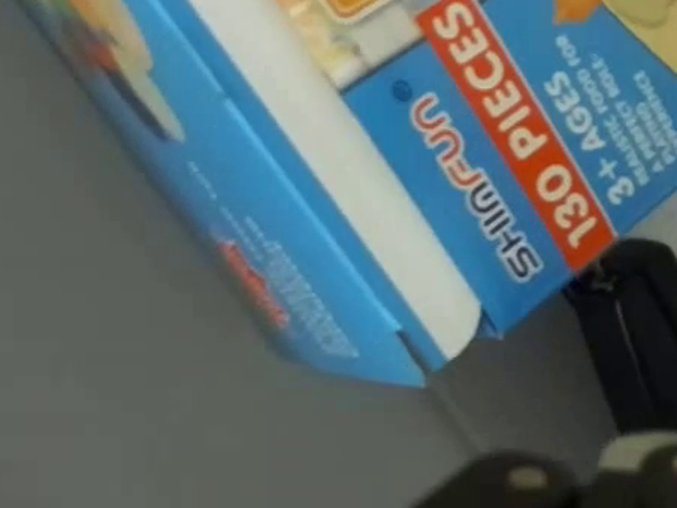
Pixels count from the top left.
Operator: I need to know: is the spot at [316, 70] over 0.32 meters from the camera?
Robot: no
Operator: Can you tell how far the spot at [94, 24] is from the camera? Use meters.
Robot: ~0.281 meters
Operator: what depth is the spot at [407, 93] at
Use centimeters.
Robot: ~24.1 centimeters
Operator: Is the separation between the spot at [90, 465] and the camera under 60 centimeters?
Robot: yes
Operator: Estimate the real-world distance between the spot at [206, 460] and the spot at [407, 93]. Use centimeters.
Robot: ~29.7 centimeters
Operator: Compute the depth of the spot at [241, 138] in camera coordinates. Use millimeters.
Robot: ~238 millimeters
